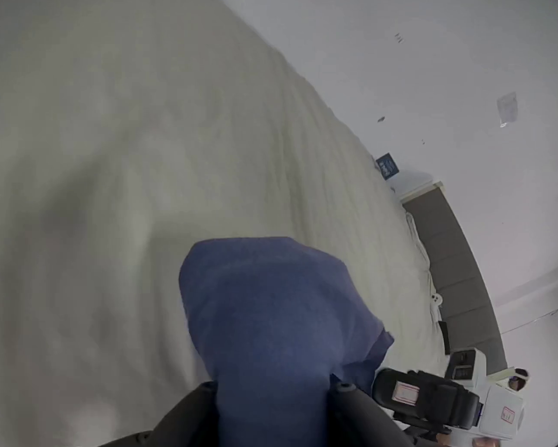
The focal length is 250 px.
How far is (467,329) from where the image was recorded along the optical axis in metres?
0.85

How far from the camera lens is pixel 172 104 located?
18.9 centimetres

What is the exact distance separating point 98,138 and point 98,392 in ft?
0.46

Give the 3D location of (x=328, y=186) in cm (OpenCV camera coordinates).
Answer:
(8.2, -6.4, 40.8)

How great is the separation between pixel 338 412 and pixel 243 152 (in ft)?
0.76

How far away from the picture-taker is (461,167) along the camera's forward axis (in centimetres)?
134.4

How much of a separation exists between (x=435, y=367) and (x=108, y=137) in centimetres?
98.2

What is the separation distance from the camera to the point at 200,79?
241 mm

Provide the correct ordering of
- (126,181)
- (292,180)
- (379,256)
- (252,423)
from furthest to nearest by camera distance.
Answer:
1. (379,256)
2. (292,180)
3. (126,181)
4. (252,423)

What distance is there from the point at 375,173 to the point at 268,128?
89.2 cm

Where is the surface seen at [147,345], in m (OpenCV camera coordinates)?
(-0.066, 0.057, 0.099)

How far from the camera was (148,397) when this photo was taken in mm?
85

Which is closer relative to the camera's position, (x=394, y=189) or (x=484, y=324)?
(x=484, y=324)

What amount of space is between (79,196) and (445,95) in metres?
1.48

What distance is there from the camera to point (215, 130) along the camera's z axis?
22.2 centimetres

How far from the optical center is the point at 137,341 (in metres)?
0.10

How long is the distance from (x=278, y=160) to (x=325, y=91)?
37.77 inches

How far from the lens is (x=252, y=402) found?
0.227 ft

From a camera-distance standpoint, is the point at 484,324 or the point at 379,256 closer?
the point at 379,256

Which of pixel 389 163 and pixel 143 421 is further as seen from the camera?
pixel 389 163

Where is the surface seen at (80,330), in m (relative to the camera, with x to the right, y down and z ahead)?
(-0.088, 0.042, 0.077)

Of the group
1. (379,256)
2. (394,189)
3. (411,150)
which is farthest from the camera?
(394,189)

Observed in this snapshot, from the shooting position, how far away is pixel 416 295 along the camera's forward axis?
71.8cm
